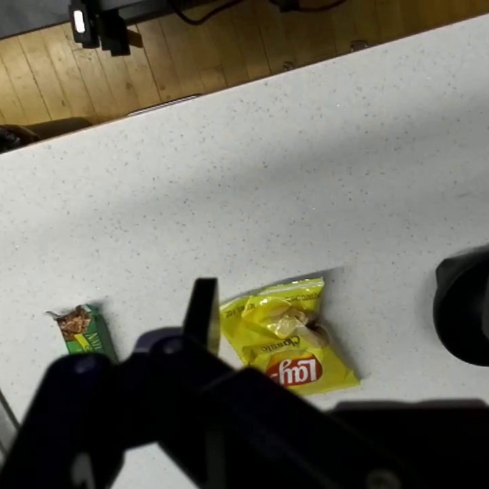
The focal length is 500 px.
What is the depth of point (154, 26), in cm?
121.6
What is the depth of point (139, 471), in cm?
60.6
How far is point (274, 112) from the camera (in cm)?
46.3
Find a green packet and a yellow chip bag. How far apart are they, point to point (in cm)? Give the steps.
Green packet: at (81, 323), depth ≈ 50.9 cm
Yellow chip bag: at (274, 331), depth ≈ 50.1 cm
Gap across the image ≈ 19.7 cm
Depth gap = 50.9 - 50.1 = 0.8 cm
Distance = √(gap across the image² + depth gap²) = √(19.7² + 0.8²) = 19.7 cm
